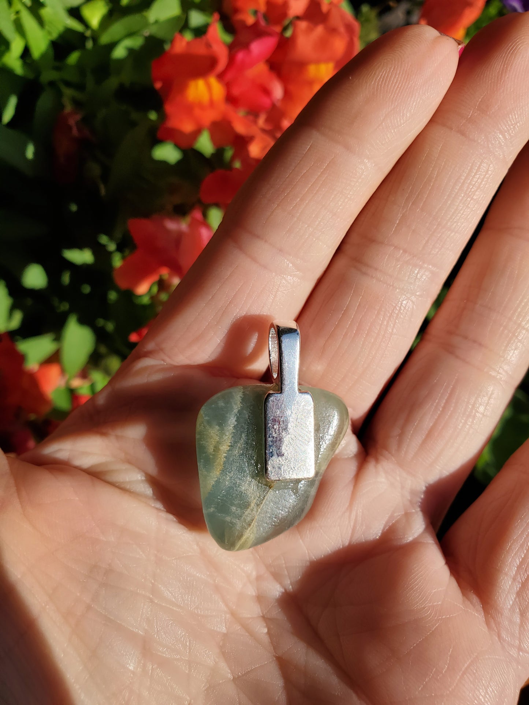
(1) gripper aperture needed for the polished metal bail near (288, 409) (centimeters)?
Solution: 0.8 cm wide.
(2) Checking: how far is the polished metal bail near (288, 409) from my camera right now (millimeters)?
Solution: 168 mm.
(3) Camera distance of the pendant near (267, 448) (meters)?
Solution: Looks like 0.168 m.
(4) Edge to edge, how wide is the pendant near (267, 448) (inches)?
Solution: roughly 0.9 in
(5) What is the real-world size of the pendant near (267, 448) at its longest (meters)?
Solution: Maybe 0.041 m.
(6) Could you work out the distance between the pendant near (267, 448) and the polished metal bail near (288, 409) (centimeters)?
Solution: Roughly 0.8 cm in a straight line.
